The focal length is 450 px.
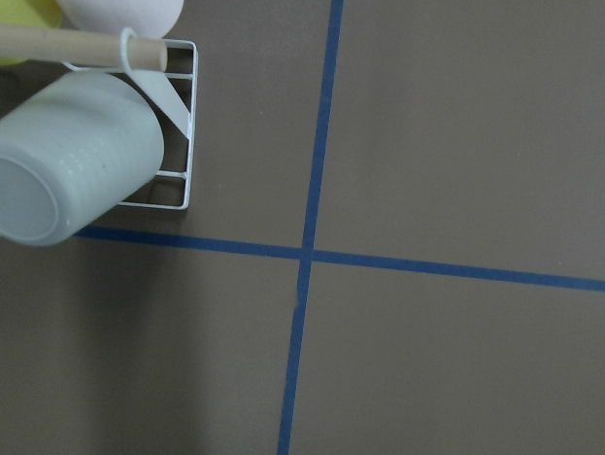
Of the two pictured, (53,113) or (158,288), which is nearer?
(53,113)

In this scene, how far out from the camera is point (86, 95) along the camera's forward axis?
23.1 centimetres

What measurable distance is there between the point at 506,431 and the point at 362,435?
0.129 m

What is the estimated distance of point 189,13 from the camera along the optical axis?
36.0 cm

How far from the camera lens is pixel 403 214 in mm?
381

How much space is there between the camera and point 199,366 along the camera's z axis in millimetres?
369

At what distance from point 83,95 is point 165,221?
14.6cm

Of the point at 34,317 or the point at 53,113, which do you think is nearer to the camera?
the point at 53,113

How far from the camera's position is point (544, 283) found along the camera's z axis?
39.3 cm

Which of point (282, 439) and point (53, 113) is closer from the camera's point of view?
point (53, 113)

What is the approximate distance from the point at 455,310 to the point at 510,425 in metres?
0.116

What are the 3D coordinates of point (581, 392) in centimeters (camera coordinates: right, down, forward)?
(25.1, 14.8, 40.1)

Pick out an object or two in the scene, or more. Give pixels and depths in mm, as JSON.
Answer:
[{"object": "grey cup", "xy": [75, 156], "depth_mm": 208}]

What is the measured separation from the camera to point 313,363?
378mm

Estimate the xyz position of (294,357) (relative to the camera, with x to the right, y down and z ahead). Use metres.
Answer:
(-0.006, 0.109, 0.376)

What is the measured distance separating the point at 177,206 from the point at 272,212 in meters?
0.077

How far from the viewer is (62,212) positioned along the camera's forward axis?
204 millimetres

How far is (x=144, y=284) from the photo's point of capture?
0.362 meters
